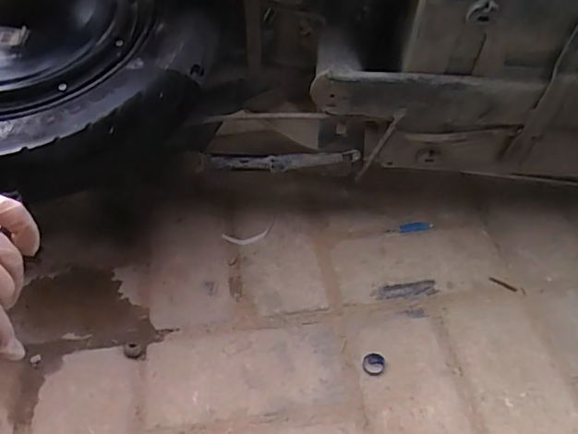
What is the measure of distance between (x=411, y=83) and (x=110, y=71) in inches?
10.50

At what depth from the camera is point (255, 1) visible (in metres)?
0.492

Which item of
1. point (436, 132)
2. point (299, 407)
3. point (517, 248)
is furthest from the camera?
point (517, 248)

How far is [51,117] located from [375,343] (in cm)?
35.5

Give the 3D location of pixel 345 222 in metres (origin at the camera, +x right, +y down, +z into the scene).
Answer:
(0.067, 0.006, 0.624)

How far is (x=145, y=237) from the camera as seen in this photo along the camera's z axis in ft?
2.018

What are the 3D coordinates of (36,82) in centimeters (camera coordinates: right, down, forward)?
(-22.6, -12.0, 47.0)

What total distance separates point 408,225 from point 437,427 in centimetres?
23.3

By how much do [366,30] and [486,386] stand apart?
356mm

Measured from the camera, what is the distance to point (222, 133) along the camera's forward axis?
71.9 centimetres

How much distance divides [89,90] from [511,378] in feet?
1.504

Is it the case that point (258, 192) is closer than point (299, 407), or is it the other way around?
point (299, 407)

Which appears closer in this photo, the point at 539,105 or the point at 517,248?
the point at 539,105

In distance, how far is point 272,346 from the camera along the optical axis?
512 millimetres

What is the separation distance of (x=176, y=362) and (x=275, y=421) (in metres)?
0.111

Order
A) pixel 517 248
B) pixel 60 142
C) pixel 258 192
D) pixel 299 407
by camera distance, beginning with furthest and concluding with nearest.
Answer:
pixel 258 192 > pixel 517 248 > pixel 299 407 > pixel 60 142

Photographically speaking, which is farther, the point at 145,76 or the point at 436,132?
the point at 436,132

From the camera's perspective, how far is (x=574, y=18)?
16.62 inches

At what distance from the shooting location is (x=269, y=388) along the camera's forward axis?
1.591 ft

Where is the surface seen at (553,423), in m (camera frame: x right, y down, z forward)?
(0.232, 0.181, 0.460)

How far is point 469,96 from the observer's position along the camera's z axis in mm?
480

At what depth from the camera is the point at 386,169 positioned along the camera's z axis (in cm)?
59.6

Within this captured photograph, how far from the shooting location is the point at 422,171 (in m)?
0.607
